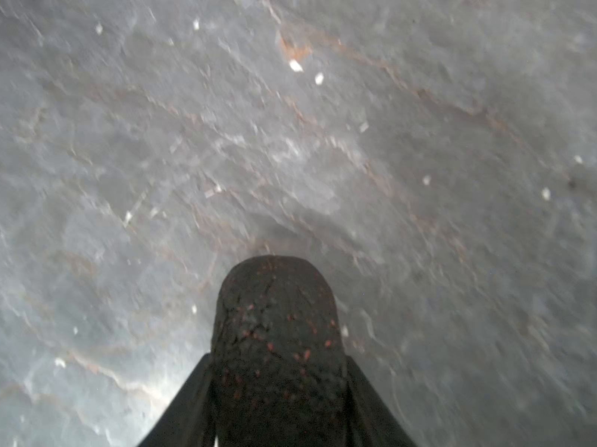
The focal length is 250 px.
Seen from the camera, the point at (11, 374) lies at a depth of 0.11 m.
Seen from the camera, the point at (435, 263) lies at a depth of 0.12 m.
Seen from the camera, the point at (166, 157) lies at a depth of 0.12 m.
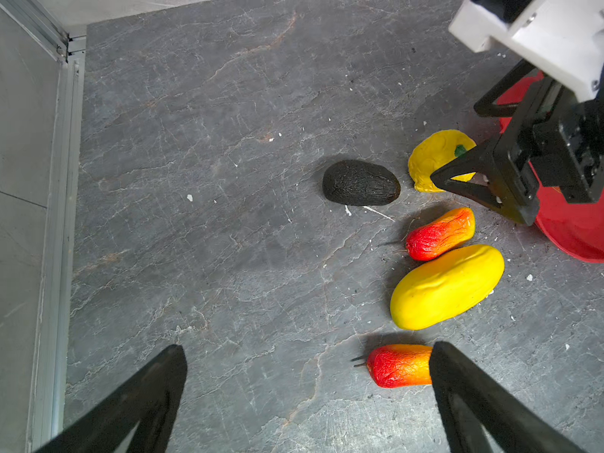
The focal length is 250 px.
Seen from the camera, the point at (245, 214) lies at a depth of 0.33 m.
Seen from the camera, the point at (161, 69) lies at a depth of 0.39 m.
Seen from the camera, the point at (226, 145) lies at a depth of 0.35 m.
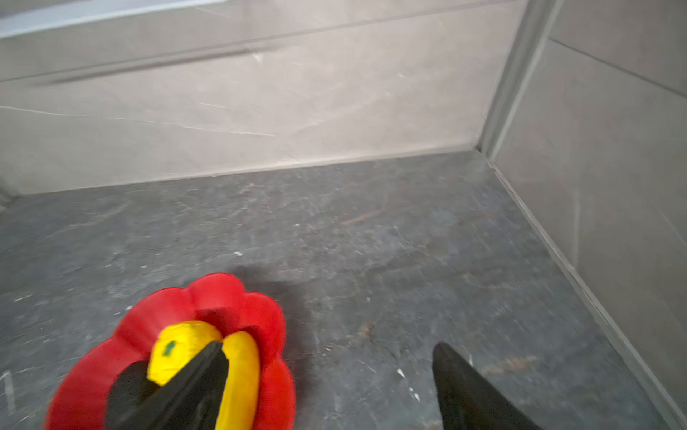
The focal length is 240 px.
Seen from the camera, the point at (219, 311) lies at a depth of 0.32 m.
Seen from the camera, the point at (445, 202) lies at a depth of 0.42 m.
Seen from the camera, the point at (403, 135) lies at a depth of 0.52 m.
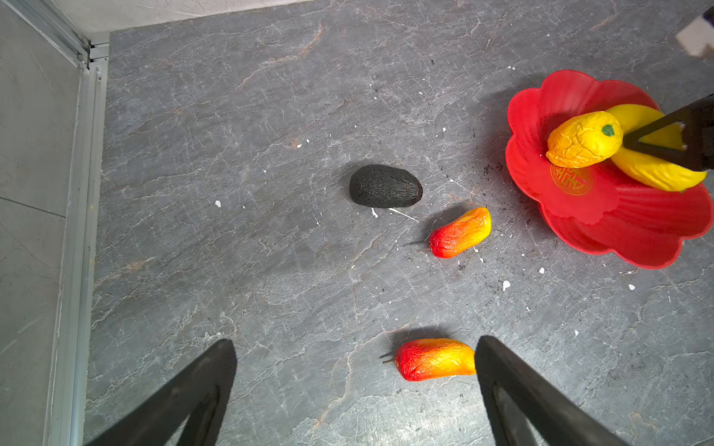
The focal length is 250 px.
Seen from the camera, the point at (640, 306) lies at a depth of 0.31 m.
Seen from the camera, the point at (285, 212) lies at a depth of 0.33 m.
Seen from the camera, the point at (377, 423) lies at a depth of 0.26 m.
